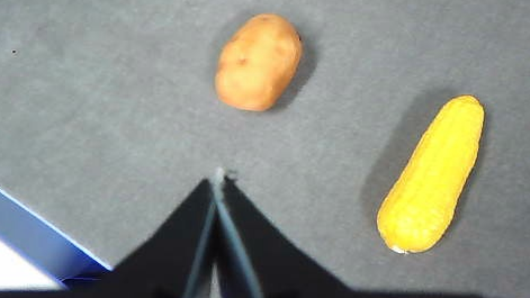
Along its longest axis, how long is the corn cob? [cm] 13.3 cm
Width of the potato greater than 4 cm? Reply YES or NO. YES
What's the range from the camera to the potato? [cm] 40.8 cm
